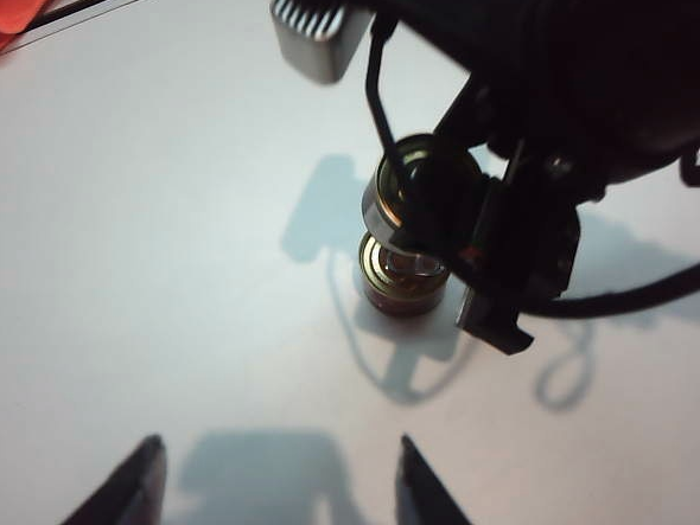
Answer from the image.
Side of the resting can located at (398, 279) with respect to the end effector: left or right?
right
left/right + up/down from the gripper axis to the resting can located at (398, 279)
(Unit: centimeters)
right: 4.5 centimeters; down: 8.5 centimeters
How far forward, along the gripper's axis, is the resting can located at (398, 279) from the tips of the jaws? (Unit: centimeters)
about 18.9 centimeters
